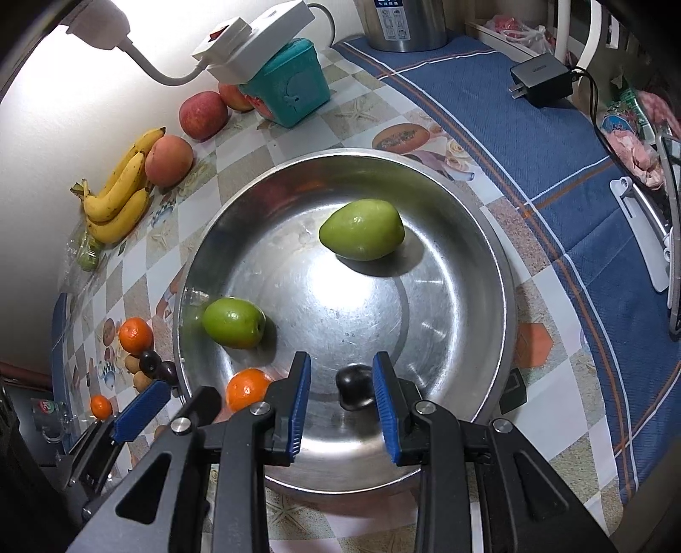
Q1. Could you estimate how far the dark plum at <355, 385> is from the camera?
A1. 14.0 cm

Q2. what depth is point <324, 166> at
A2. 17.9 cm

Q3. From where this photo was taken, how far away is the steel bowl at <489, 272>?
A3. 12.7 cm

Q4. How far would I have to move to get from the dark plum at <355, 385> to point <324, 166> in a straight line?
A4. 15.2 cm

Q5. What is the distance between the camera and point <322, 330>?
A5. 17.7 cm

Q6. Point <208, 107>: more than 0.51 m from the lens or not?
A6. No

